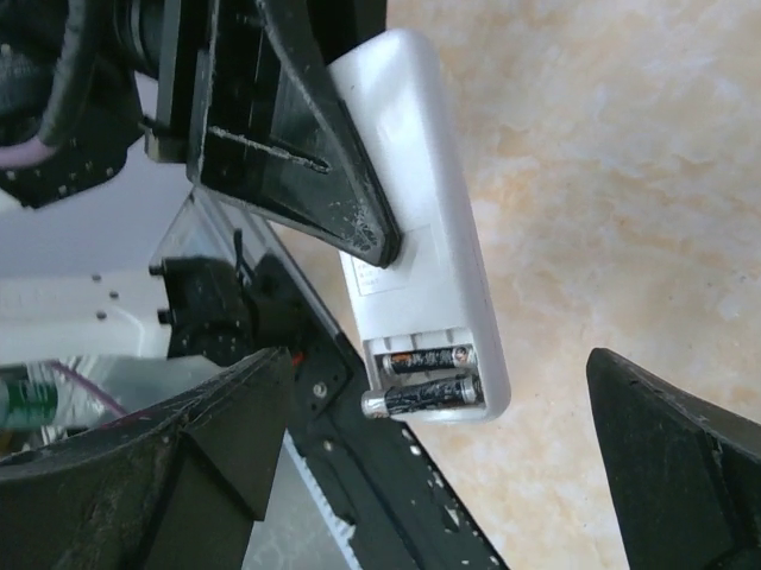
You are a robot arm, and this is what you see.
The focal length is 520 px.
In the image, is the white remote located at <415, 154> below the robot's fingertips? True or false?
False
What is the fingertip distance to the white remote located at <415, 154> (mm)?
~65 mm
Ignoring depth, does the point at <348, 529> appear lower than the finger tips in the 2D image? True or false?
True
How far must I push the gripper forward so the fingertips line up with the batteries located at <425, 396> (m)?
~0.006 m
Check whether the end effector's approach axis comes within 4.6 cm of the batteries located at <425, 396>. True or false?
True
